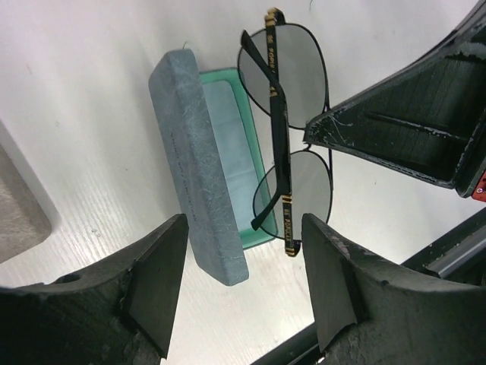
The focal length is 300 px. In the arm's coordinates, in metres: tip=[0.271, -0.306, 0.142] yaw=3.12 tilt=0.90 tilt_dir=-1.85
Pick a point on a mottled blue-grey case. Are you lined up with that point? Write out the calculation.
Mottled blue-grey case: pixel (175, 81)
Where the gripper would land if lowered vertically: (221, 209)
Gap right in the picture ≈ -0.029 m
Gap up in the picture ≈ 0.080 m
Picture right, in the arm's axes = (cos(yaw), sin(yaw)) = (cos(3.12), sin(3.12)) = (-1.000, 0.022)
Picture up, in the arm's axes = (-sin(yaw), cos(yaw)) = (-0.022, -1.000)
Move = gap right · picture right + gap up · picture up = -0.029 · (-1.000, 0.022) + 0.080 · (-0.022, -1.000) = (0.027, -0.081) m
New position = tip + move = (0.271, -0.306) + (0.027, -0.081) = (0.298, -0.387) m
Distance to move = √(0.027² + (-0.081)²) = 0.085 m
Lined up (within 0.02 m)? 0.085 ≥ 0.02, so no
